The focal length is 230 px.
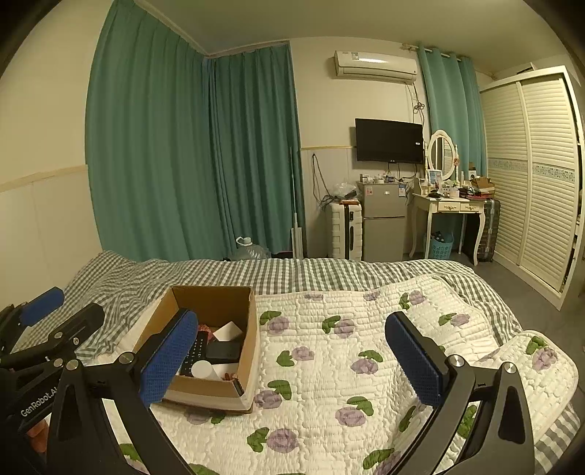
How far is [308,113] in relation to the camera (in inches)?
77.54

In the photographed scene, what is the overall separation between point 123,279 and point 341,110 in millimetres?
2223

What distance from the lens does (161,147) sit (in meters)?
1.292

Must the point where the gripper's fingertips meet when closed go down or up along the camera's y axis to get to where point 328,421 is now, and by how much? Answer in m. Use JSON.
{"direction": "down", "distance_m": 0.223}

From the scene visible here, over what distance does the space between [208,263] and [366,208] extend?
1.486m

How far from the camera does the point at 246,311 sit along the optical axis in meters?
0.449

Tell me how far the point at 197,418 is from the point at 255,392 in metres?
0.111

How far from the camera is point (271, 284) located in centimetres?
56.8

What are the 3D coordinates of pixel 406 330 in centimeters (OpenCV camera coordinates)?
(4.9, 3.7, 8.4)

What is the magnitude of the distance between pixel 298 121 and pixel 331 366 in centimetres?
219.8

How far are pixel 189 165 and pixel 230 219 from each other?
0.815 meters

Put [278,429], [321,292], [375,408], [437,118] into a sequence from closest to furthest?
[278,429] < [375,408] < [321,292] < [437,118]

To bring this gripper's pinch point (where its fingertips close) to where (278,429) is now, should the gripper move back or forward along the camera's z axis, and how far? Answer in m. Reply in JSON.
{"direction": "forward", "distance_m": 0.118}

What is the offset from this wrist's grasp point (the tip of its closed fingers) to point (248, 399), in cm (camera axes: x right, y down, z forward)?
(-6.5, 18.8, 14.0)

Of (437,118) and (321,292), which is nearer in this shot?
(321,292)

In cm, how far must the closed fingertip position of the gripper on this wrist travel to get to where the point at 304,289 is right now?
41.3

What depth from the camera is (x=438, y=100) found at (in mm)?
1643

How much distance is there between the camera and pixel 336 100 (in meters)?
1.882

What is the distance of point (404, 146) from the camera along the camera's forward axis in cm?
188.7

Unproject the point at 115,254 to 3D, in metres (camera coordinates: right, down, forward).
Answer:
(-0.834, 0.044, 0.822)

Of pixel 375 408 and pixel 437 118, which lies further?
pixel 437 118

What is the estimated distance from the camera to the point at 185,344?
0.091 meters

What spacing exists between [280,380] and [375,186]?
1765 millimetres

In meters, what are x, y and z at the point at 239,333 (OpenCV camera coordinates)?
(-0.107, 0.176, 0.423)

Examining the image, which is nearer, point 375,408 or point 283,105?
point 375,408

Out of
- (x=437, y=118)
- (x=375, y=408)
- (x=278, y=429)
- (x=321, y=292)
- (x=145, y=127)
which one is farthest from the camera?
(x=437, y=118)

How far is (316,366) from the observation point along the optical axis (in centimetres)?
36.6
